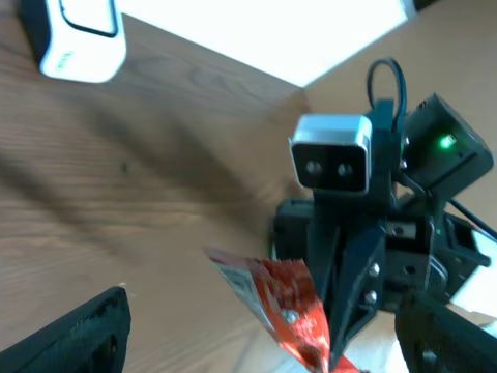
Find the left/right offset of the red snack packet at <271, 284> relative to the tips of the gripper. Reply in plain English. The left/right displacement of the red snack packet at <271, 284> relative to the tool tip is 0.4 cm right.
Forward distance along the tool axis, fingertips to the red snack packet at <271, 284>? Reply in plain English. The forward distance from the fingertips along the tool axis to the red snack packet at <271, 284> is 1.3 cm.
